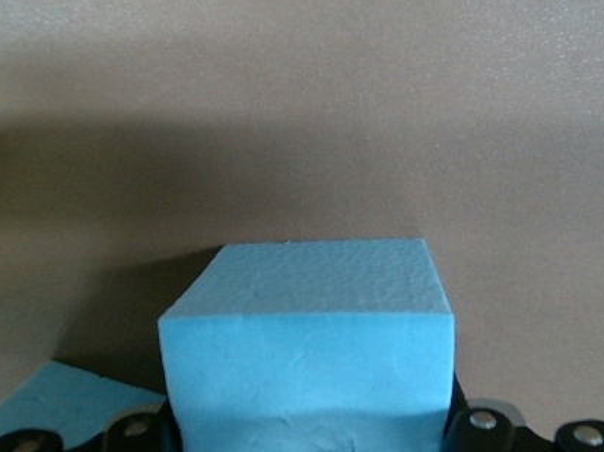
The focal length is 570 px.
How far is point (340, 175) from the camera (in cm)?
16.4
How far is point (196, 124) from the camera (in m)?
0.163
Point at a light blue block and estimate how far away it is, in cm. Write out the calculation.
Pixel: (310, 350)
Edges: (167, 374), (451, 374)
Apparent span = 451 - 167 = 284 px
True span ≈ 5.5 cm
Depth = focal length × true span / apparent span = 570 × 5.5 / 284 = 11.0 cm
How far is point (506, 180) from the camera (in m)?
0.165
